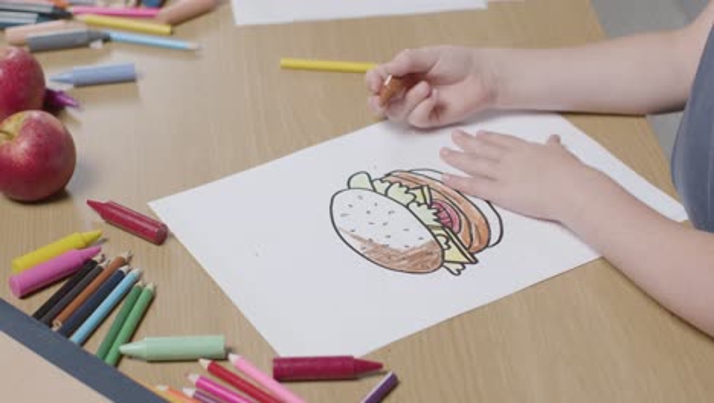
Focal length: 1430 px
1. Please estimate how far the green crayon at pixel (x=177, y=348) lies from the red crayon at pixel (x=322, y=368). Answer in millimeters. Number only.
86
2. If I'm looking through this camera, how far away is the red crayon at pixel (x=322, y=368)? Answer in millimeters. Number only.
826
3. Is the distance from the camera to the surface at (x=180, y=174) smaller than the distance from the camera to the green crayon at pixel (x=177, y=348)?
Nope.
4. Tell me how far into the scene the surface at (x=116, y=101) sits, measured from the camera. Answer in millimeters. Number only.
1043
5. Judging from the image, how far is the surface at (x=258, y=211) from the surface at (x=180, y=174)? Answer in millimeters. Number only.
70
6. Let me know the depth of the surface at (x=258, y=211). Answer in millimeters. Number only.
938
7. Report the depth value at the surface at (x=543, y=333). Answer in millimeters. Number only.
863
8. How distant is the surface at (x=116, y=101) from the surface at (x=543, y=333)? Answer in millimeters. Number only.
371
